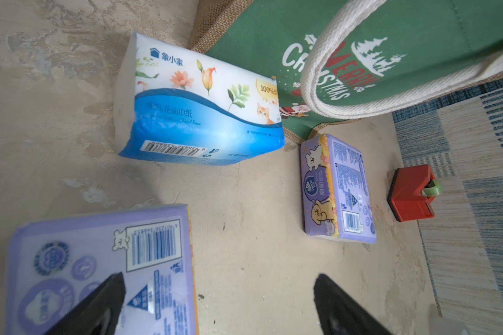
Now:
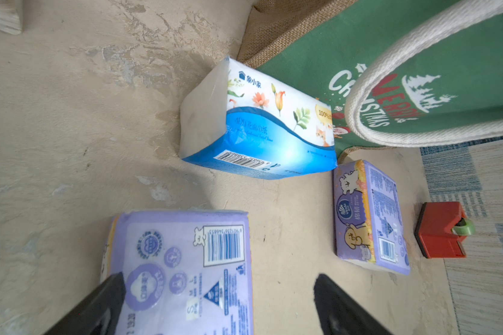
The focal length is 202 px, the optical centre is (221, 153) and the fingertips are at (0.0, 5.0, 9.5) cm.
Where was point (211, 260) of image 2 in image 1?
[137, 264]
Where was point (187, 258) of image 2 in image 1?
[105, 266]
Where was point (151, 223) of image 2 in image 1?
[54, 233]
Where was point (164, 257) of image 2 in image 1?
[73, 270]
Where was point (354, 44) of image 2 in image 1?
[299, 14]
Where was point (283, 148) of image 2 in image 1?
[216, 131]
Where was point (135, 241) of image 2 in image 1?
[31, 257]
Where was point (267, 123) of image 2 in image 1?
[192, 105]
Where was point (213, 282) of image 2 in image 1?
[140, 287]
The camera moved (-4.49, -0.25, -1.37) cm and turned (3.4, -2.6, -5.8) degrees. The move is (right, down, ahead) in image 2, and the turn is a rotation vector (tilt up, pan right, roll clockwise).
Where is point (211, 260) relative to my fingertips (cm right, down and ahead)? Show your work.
In image 1: (137, 264)
Lens distortion: small
Without the rotation = (137, 264) rotated by (-3.4, 2.6, 5.8) degrees = (133, 269)
Parallax in x = 133 - 211 = -78 px
Pixels from centre = 133 - 221 = -88 px
Depth = (focal length * move right - pixels from centre * move ahead) / parallax = (202 * (-4.49) - (-88) * (-1.37)) / (-78) = (-906.98 - 120.56) / (-78) = -1027.54 / (-78) = 13.2 cm
Right of the camera ≈ -0.7 cm
Down from the camera ≈ 6.6 cm
Offset = (right, down, depth) - fingertips = (-0.7, 6.6, 13.2) - (0.0, 5.0, 9.5) = (-0.7, 1.6, 3.7) cm
If I closed now, would that point be between the fingertips? no
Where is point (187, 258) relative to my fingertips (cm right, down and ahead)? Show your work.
In image 1: (105, 266)
Lens distortion: small
Without the rotation = (105, 266) rotated by (-3.4, 2.6, 5.8) degrees = (102, 267)
Parallax in x = 102 - 187 = -85 px
Pixels from centre = 102 - 221 = -119 px
Depth = (focal length * move right - pixels from centre * move ahead) / parallax = (202 * (-4.49) - (-119) * (-1.37)) / (-85) = (-906.98 - 163.03) / (-85) = -1070.01 / (-85) = 12.6 cm
Right of the camera ≈ -2.1 cm
Down from the camera ≈ 6.2 cm
Offset = (right, down, depth) - fingertips = (-2.1, 6.2, 12.6) - (0.0, 5.0, 9.5) = (-2.1, 1.2, 3.1) cm
If I closed now, would that point be between the fingertips? no
